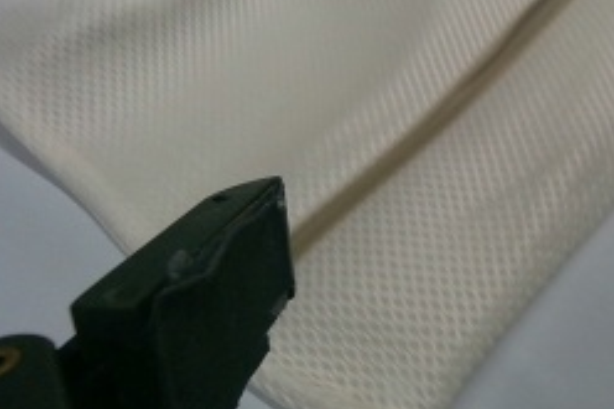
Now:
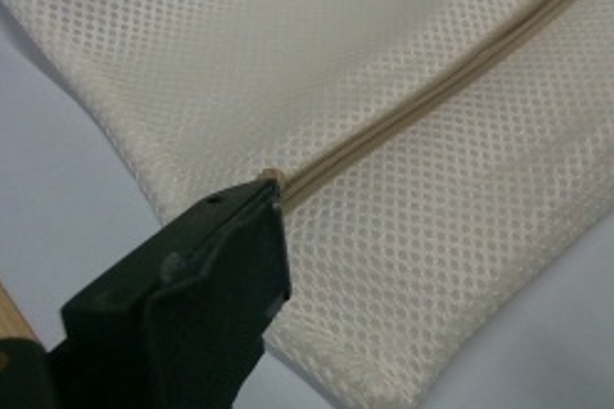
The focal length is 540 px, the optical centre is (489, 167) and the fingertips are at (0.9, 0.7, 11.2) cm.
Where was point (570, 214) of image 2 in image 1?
[551, 244]
